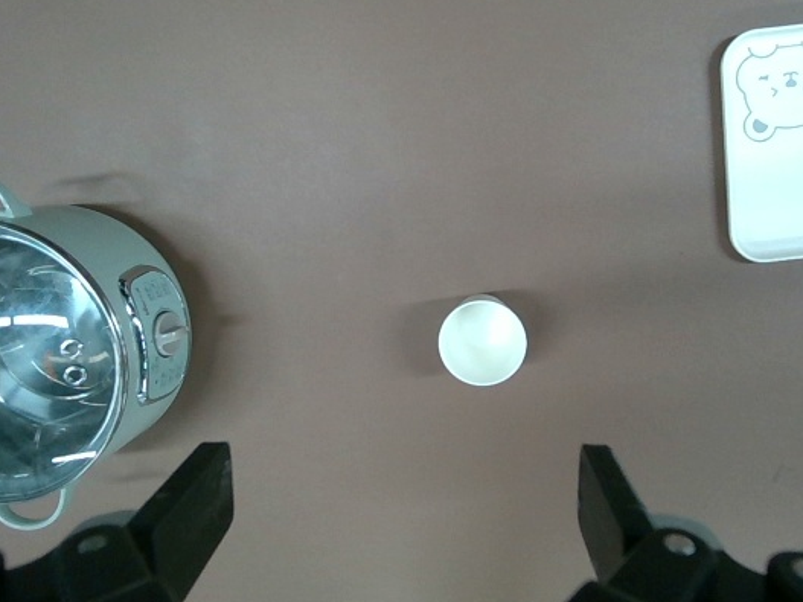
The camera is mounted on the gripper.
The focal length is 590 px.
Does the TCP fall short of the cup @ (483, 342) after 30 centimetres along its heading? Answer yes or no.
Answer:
yes
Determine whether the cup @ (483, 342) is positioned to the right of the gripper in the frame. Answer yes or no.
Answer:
yes
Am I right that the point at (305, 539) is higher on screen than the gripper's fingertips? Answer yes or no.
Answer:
no
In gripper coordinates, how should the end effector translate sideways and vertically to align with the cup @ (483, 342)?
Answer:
4.9 centimetres right, 5.5 centimetres down
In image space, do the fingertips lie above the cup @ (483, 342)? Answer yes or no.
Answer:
no
